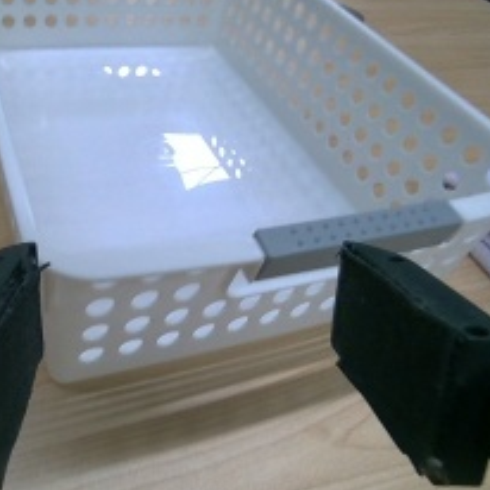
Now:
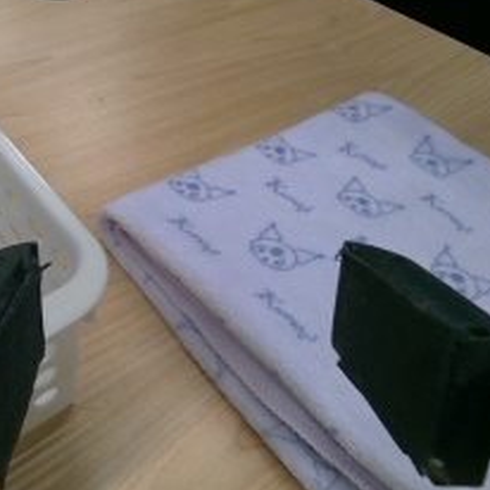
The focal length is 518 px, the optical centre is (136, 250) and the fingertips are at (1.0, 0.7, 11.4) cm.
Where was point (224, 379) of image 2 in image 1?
out of view
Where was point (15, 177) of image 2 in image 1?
[464, 117]
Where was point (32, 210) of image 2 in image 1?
[479, 141]
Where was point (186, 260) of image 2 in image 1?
out of view
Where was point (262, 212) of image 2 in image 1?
out of view
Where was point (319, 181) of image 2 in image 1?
out of view
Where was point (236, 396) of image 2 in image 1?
out of view
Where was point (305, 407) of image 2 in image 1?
out of view
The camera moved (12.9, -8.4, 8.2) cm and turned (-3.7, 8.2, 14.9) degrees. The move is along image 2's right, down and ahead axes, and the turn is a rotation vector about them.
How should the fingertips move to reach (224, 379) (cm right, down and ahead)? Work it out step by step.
Match in image 1: out of view, so can't triangulate
Estimated depth: about 20.0 cm
Right of the camera = (x - centre x) * depth / focal length = (224 - 136) * 20.0 / 518 = 3.4 cm
Down from the camera = (y - centre y) * depth / focal length = (379 - 250) * 20.0 / 518 = 5.0 cm
From the fingertips = (right, down, depth) - fingertips = (3.4, 5.0, 20.0) - (1.0, 0.7, 11.4) = (2.4, 4.3, 8.6) cm
Between the fingers? no
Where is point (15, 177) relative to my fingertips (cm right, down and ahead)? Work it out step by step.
Match in image 1: (464, 117)
Lens distortion: small
Without the rotation = (464, 117) rotated by (3.7, -8.2, -14.9) degrees = (329, 24)
Parallax in x = 329 - 15 = 314 px
Pixels from centre = 329 - 136 = 193 px
Depth = (focal length * move right - pixels from centre * move ahead) / parallax = (518 * 12.9 - 193 * 8.2) / 314 = (6682.2 - 1582.6) / 314 = 5099.6 / 314 = 16.2 cm
Right of the camera = (x - centre x) * depth / focal length = (15 - 136) * 16.2 / 518 = -3.8 cm
Down from the camera = (y - centre y) * depth / focal length = (177 - 250) * 16.2 / 518 = -2.3 cm
From the fingertips = (right, down, depth) - fingertips = (-3.8, -2.3, 16.2) - (1.0, 0.7, 11.4) = (-4.8, -3.0, 4.8) cm
Between the fingers? no
